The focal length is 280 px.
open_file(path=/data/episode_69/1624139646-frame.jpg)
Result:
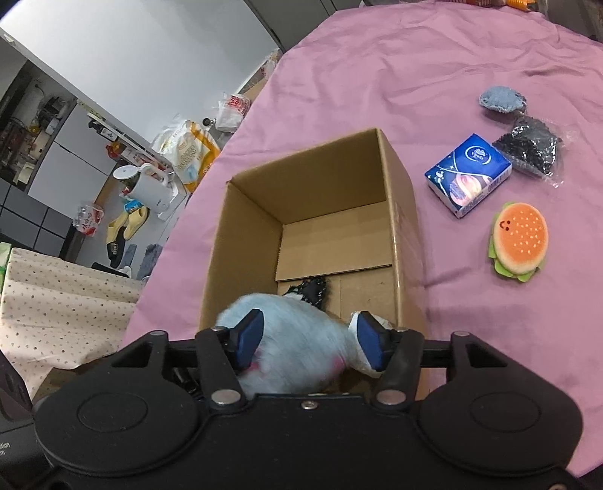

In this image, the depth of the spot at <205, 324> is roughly 20.9 cm.
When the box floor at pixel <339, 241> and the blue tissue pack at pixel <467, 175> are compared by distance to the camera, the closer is the blue tissue pack.
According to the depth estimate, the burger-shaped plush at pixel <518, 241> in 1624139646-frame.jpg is 16.8 cm from the camera.
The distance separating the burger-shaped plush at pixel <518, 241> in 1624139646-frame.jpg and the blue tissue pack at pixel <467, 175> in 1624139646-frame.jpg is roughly 7.7 cm.
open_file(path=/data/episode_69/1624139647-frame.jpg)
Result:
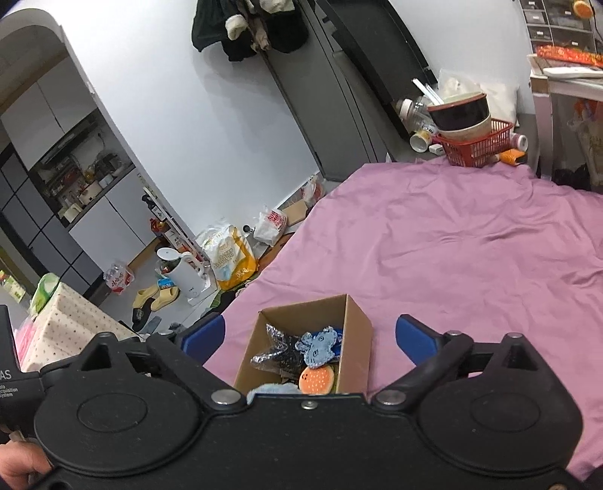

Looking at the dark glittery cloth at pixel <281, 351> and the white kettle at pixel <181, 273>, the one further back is the white kettle.
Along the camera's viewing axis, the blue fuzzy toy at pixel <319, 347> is 37.9 cm out.
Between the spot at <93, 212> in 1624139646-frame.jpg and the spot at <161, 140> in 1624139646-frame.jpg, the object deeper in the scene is the spot at <93, 212> in 1624139646-frame.jpg.
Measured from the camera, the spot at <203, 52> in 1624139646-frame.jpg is 106.1 cm away.
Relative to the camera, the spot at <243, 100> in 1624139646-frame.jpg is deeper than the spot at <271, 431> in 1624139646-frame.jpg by 115.9 cm.
